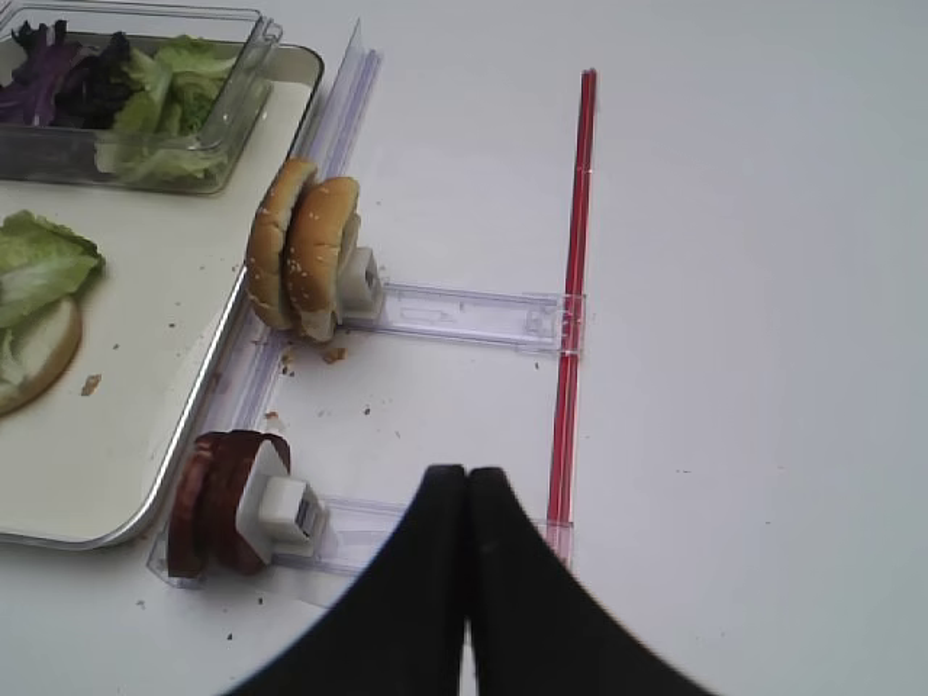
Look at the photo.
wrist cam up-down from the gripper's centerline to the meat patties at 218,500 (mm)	down: 98
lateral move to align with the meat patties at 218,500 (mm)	left: 97
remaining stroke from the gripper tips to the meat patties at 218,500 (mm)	130
